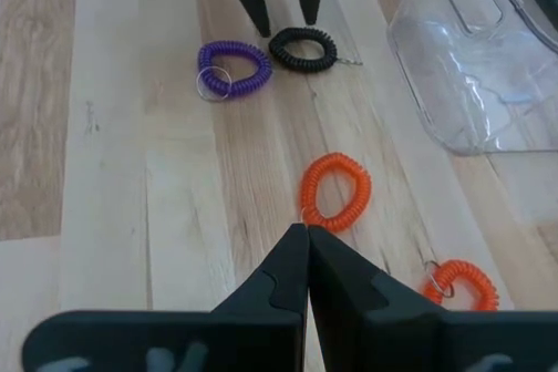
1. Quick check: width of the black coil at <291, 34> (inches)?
2.2 inches.
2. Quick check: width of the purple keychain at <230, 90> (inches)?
2.0 inches.
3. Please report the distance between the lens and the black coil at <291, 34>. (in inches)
11.3 inches.
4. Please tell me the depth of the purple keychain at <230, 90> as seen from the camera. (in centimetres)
24.8 centimetres.
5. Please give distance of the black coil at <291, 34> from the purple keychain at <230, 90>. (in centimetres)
8.0 centimetres.
